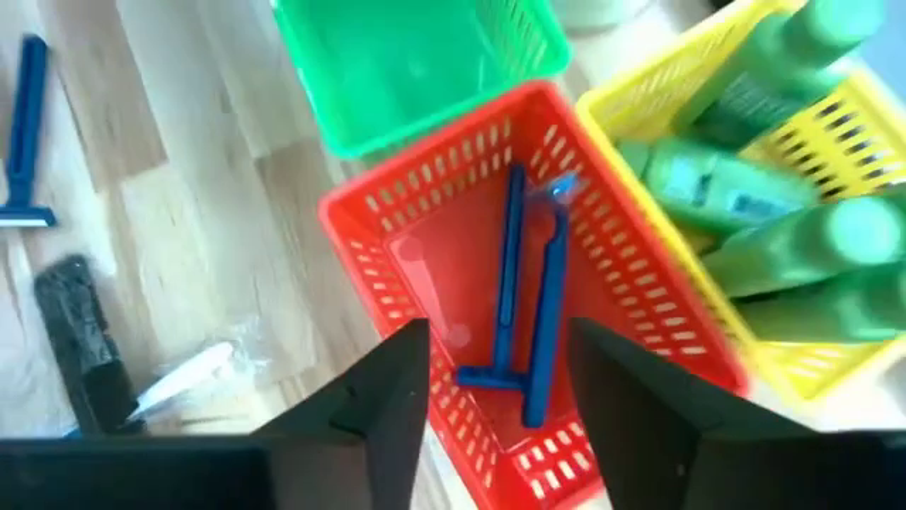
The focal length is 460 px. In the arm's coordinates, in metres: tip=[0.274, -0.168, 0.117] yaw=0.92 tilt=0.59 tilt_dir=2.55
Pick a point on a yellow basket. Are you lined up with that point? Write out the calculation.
Yellow basket: at (666, 78)
Spot straight below the gripper: (494, 346)
Offset right in the picture: about 0.082 m
Offset up in the picture: about 0.122 m
Picture right, in the arm's axes = (cos(yaw), sin(yaw)) = (cos(0.92), sin(0.92)) = (0.606, 0.796)
Picture up, in the arm's axes = (-sin(yaw), cos(yaw)) = (-0.796, 0.606)
Move = offset right * picture right + offset up * picture up = 0.082 * (0.606, 0.796) + 0.122 * (-0.796, 0.606) = (-0.047, 0.139) m
Goal = tip + move = (0.274, -0.168) + (-0.047, 0.139) = (0.227, -0.029) m
Distance to move = sqrt((-0.047)^2 + 0.139^2) = 0.147 m
Lined up (within 0.02 m)? 0.147 >= 0.02, so no
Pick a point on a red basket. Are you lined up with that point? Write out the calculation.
Red basket: at (426, 233)
Spot straight below the gripper: (494, 346)
Offset right in the picture: about -0.034 m
Offset up in the picture: about 0.058 m
Picture right, in the arm's axes = (cos(yaw), sin(yaw)) = (cos(0.92), sin(0.92)) = (0.606, 0.796)
Picture up, in the arm's axes = (-sin(yaw), cos(yaw)) = (-0.796, 0.606)
Move = offset right * picture right + offset up * picture up = -0.034 * (0.606, 0.796) + 0.058 * (-0.796, 0.606) = (-0.067, 0.008) m
Goal = tip + move = (0.274, -0.168) + (-0.067, 0.008) = (0.207, -0.160) m
Distance to move = sqrt((-0.067)^2 + 0.008^2) = 0.067 m
Lined up (within 0.02 m)? 0.067 >= 0.02, so no
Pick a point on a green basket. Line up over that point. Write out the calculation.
Green basket: at (426, 64)
Spot straight below the gripper: (494, 346)
Offset right in the picture: about -0.036 m
Offset up in the picture: about 0.158 m
Picture right, in the arm's axes = (cos(yaw), sin(yaw)) = (cos(0.92), sin(0.92)) = (0.606, 0.796)
Picture up, in the arm's axes = (-sin(yaw), cos(yaw)) = (-0.796, 0.606)
Move = offset right * picture right + offset up * picture up = -0.036 * (0.606, 0.796) + 0.158 * (-0.796, 0.606) = (-0.148, 0.067) m
Goal = tip + move = (0.274, -0.168) + (-0.148, 0.067) = (0.126, -0.101) m
Distance to move = sqrt((-0.148)^2 + 0.067^2) = 0.162 m
Lined up already (within 0.02 m)? 0.162 >= 0.02, so no
